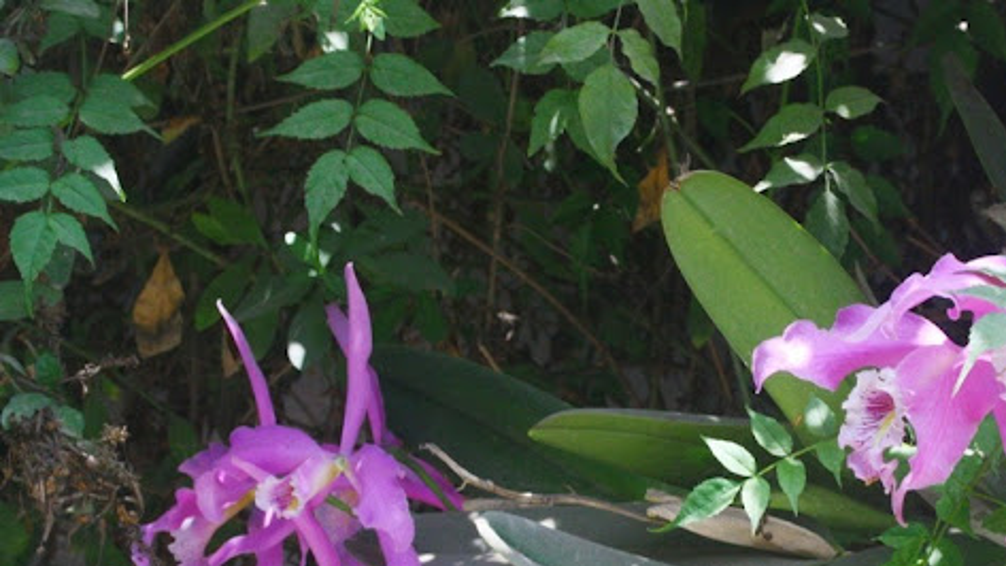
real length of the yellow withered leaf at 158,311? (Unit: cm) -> 5.3cm
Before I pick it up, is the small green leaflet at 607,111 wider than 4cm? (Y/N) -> N
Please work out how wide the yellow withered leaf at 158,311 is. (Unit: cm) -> 2.5cm
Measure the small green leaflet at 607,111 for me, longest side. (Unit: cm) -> 4.1cm
